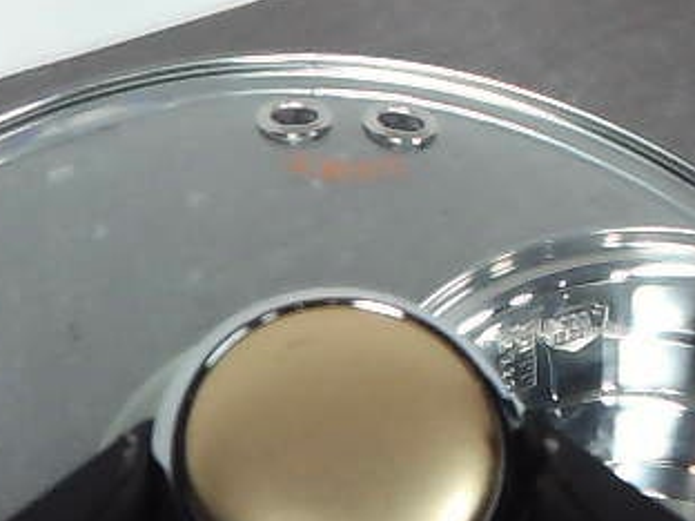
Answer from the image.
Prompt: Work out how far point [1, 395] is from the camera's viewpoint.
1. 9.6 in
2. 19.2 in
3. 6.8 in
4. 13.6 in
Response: 3. 6.8 in

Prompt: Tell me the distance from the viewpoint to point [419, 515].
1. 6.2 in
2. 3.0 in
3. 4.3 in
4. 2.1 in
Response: 3. 4.3 in

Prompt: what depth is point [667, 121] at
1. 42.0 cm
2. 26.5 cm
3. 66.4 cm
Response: 3. 66.4 cm

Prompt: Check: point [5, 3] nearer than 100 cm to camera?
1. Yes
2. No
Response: 1. Yes

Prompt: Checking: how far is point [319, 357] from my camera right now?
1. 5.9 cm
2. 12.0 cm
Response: 2. 12.0 cm

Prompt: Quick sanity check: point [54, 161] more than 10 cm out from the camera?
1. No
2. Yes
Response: 2. Yes

